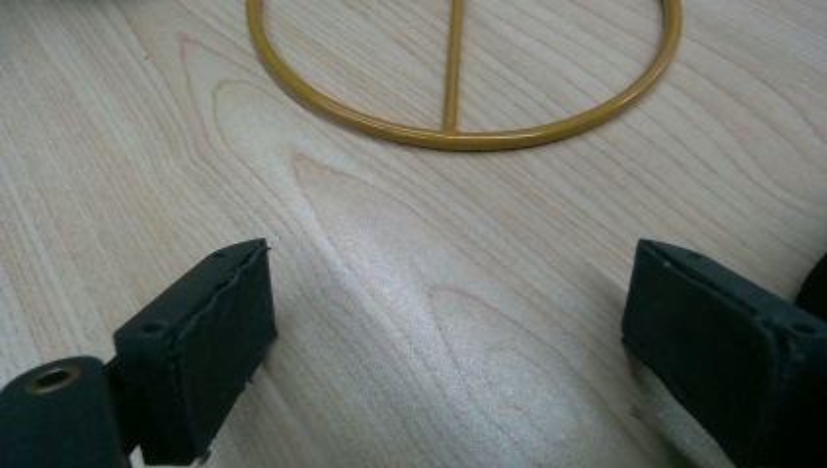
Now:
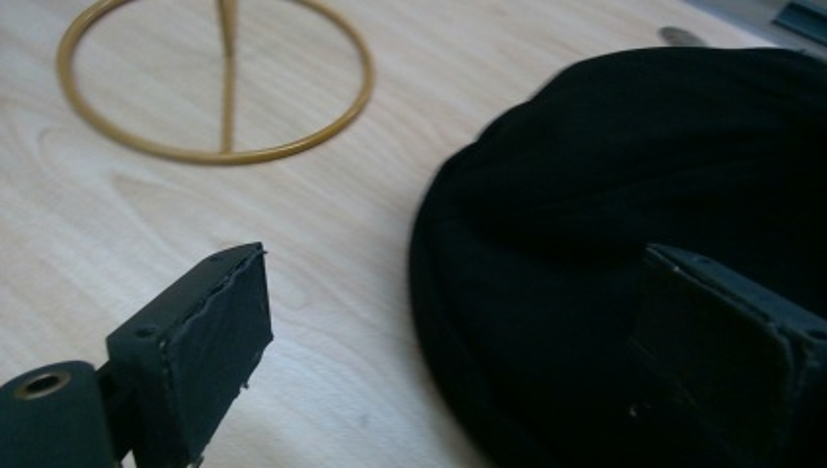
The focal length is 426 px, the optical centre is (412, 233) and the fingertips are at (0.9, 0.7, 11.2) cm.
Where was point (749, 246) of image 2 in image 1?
out of view
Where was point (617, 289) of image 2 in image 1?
out of view
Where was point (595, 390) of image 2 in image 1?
out of view
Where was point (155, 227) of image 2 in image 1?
[337, 243]
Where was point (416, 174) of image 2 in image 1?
[769, 198]
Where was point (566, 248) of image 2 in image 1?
out of view
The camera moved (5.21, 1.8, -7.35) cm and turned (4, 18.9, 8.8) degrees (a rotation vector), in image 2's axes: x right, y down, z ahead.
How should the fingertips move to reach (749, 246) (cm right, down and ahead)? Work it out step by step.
Same point in image 1: out of view, so can't triangulate
Estimated depth ≈ 10.6 cm
Right of the camera = (x - centre x) · depth / focal length = (749 - 412) · 10.6 / 426 = 8.4 cm
Down from the camera = (y - centre y) · depth / focal length = (246 - 233) · 10.6 / 426 = 0.3 cm
Offset = (right, down, depth) - fingertips = (8.4, 0.3, 10.6) - (0.9, 0.7, 11.2) = (7.5, -0.4, -0.6) cm
Between the fingers? no
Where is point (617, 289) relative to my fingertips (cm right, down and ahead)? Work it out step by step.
Same point in image 1: out of view, so can't triangulate
Estimated depth ≈ 11.6 cm
Right of the camera = (x - centre x) · depth / focal length = (617 - 412) · 11.6 / 426 = 5.6 cm
Down from the camera = (y - centre y) · depth / focal length = (289 - 233) · 11.6 / 426 = 1.5 cm
Offset = (right, down, depth) - fingertips = (5.6, 1.5, 11.6) - (0.9, 0.7, 11.2) = (4.7, 0.8, 0.4) cm
Between the fingers? maybe
